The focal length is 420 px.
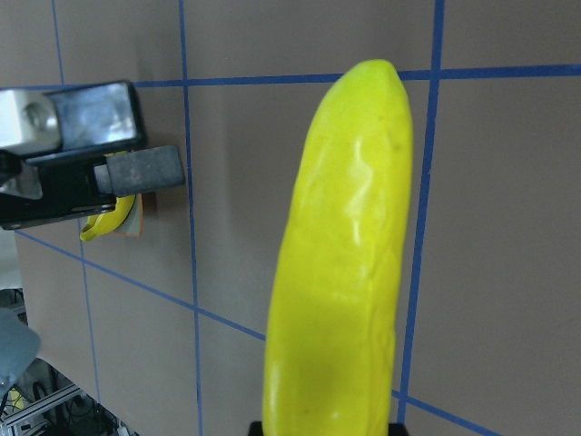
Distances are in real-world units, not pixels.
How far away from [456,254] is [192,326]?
1.708 ft

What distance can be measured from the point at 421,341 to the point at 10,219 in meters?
0.455

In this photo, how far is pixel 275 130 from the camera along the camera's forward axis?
0.583 m

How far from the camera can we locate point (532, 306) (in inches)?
16.90

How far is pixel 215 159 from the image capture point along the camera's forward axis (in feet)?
2.187

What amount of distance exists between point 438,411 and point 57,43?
0.981 m

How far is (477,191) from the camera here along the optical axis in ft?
1.442

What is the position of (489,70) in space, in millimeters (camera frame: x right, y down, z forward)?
(196, -144, 411)

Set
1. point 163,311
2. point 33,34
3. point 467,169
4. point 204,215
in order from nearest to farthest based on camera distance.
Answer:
point 467,169
point 204,215
point 163,311
point 33,34

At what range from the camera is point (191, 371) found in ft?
2.701

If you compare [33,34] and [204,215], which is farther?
[33,34]

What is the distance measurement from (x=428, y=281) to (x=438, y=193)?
105 millimetres

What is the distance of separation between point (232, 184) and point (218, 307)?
22.7 centimetres

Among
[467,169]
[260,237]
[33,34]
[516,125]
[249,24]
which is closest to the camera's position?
[516,125]

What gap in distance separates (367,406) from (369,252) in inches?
1.80

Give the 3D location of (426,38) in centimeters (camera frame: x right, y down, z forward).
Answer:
(14.2, -18.7, 44.0)

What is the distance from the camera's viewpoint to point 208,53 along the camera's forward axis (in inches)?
24.83

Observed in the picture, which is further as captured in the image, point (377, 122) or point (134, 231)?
point (134, 231)

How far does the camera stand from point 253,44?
0.577 meters

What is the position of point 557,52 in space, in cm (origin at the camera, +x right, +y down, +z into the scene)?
(24.0, -14.8, 37.5)

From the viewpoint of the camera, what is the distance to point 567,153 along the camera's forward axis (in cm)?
38.5

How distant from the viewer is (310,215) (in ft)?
0.426

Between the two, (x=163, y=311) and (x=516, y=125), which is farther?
(x=163, y=311)
